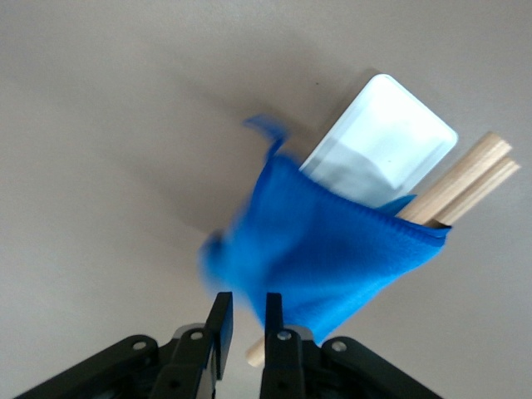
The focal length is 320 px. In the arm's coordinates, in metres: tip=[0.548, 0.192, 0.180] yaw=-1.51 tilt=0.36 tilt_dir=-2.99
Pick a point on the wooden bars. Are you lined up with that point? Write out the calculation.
Wooden bars: pixel (478, 165)
Going straight down, the gripper lands at: (251, 187)
Offset right in the image ≈ 0.133 m
Offset up in the image ≈ 0.065 m
Image right, in the arm's axes = (cos(yaw), sin(yaw)) = (cos(-1.51), sin(-1.51)) = (0.061, -0.998)
Image up, in the arm's axes = (-sin(yaw), cos(yaw)) = (0.998, 0.061)
Move = offset right · image right + offset up · image up = 0.133 · (0.061, -0.998) + 0.065 · (0.998, 0.061) = (0.073, -0.129) m
Goal = tip + move = (0.548, 0.192) + (0.073, -0.129) = (0.621, 0.063) m
Distance to move = √(0.073² + (-0.129)²) = 0.148 m
Lined up (within 0.02 m)? 0.148 ≥ 0.02, so no
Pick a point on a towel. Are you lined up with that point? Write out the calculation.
Towel: pixel (333, 258)
Going straight down, the gripper lands at: (251, 187)
Offset right in the image ≈ 0.062 m
Offset up in the image ≈ -0.017 m
Image right, in the arm's axes = (cos(yaw), sin(yaw)) = (cos(-1.51), sin(-1.51)) = (0.061, -0.998)
Image up, in the arm's axes = (-sin(yaw), cos(yaw)) = (0.998, 0.061)
Move = offset right · image right + offset up · image up = 0.062 · (0.061, -0.998) + (-0.017) · (0.998, 0.061) = (-0.013, -0.063) m
Goal = tip + move = (0.548, 0.192) + (-0.013, -0.063) = (0.535, 0.129) m
Distance to move = √((-0.013)² + (-0.063)²) = 0.064 m
Lined up (within 0.02 m)? 0.064 ≥ 0.02, so no
